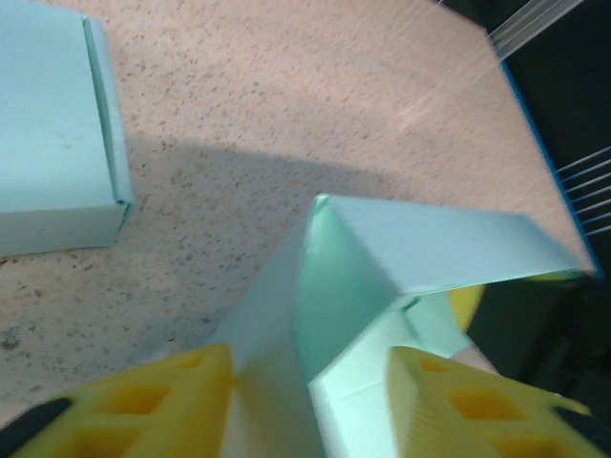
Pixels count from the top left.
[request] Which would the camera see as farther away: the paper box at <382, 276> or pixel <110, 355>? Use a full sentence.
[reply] Looking at the paper box at <382, 276> and pixel <110, 355>, the one further back is pixel <110, 355>.
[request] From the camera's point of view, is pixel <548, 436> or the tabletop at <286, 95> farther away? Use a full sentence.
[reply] Between the tabletop at <286, 95> and pixel <548, 436>, the one lying at greater depth is the tabletop at <286, 95>.
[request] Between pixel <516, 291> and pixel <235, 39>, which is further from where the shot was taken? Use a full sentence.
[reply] For pixel <235, 39> versus pixel <516, 291>, the deeper object is pixel <235, 39>.
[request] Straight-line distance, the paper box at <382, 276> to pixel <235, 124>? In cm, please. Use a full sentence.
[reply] From the paper box at <382, 276> to pixel <235, 124> it is 19.8cm.
